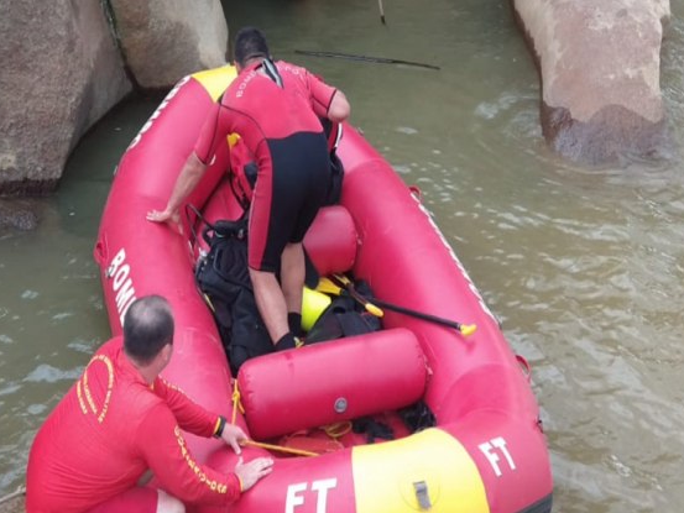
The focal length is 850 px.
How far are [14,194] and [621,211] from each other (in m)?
3.43

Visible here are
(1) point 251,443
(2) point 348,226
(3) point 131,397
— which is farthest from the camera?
(2) point 348,226

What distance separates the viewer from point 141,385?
239 cm

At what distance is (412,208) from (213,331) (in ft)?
3.69

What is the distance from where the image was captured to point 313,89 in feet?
11.8

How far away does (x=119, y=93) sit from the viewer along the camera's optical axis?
18.5ft

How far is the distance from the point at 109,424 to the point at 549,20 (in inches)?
187

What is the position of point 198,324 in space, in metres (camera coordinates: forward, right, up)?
(3.30, -0.55, -0.26)

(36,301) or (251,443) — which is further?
(36,301)

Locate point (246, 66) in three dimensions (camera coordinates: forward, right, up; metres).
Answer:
(3.50, -0.39, 0.78)

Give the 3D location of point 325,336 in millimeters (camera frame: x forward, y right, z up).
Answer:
(3450, -65, -325)

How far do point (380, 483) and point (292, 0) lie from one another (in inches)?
220

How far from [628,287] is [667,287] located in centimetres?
19

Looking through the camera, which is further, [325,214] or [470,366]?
[325,214]

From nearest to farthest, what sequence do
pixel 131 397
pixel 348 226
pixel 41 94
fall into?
pixel 131 397 → pixel 348 226 → pixel 41 94

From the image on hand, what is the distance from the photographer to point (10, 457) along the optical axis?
342cm

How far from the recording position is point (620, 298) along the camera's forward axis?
4.25 metres

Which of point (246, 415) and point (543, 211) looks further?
point (543, 211)

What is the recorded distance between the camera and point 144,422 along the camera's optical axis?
2.32m

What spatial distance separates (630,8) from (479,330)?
3480mm

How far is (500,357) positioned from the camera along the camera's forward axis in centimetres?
315

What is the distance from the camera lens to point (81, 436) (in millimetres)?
2396

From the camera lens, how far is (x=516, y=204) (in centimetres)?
493
